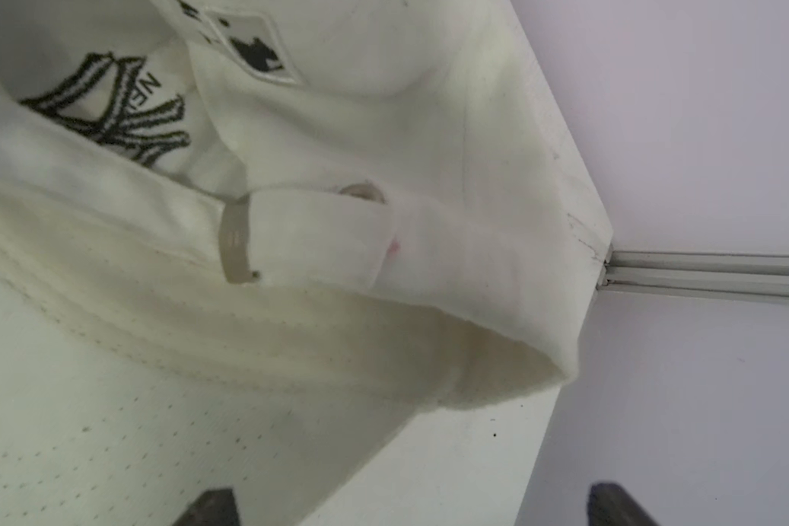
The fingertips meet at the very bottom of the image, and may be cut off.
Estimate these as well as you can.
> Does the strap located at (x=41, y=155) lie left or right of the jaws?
left
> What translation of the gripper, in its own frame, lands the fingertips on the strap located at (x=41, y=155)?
left: 3.0 in, then up: 2.0 in, then forward: 1.5 in
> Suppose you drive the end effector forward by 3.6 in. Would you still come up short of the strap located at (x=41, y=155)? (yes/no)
no
